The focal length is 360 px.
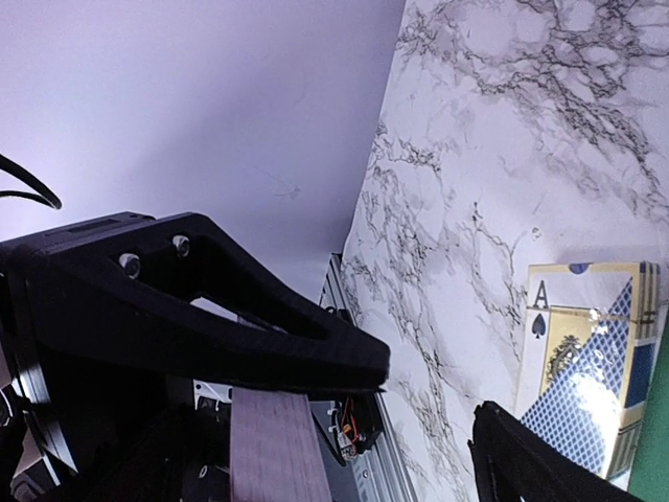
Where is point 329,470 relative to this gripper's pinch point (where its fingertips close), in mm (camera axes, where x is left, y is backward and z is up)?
(-5, -395, -293)

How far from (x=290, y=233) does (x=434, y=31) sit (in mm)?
371

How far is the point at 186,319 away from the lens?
6.5cm

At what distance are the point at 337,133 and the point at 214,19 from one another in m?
0.233

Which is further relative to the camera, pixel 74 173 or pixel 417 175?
pixel 74 173

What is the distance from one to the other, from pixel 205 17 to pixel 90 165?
27.2 cm

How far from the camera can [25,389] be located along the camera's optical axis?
71 mm

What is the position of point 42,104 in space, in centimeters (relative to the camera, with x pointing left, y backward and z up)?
(41.0, -37.9, 20.8)

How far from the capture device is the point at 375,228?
42.6 cm

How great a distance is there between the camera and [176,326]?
0.207 ft

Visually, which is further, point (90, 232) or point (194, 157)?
point (194, 157)

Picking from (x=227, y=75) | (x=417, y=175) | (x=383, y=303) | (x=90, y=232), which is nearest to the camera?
(x=90, y=232)

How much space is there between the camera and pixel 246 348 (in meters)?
0.066

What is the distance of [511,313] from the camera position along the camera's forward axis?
193mm

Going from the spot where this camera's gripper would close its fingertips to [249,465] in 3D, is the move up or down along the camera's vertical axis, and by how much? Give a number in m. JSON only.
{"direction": "up", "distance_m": 0.017}

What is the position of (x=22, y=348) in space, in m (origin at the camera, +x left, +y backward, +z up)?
(0.076, -0.066, -0.025)

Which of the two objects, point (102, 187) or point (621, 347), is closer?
point (621, 347)

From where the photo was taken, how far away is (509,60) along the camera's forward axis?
200 mm

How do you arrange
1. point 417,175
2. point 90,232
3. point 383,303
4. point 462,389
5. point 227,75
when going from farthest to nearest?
point 227,75 > point 383,303 > point 417,175 > point 462,389 > point 90,232

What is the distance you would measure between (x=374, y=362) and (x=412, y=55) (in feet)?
1.226

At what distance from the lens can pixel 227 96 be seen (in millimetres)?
441

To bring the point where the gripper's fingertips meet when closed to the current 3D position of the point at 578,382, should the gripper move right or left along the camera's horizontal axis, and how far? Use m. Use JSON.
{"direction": "right", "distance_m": 0.105}

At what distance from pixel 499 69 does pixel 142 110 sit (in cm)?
43.4

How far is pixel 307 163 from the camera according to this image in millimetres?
514

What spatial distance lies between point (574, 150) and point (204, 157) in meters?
0.455

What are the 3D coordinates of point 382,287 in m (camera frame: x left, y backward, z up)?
(-0.062, -0.393, -0.043)

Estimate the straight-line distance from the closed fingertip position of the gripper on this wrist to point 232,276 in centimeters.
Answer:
5.2
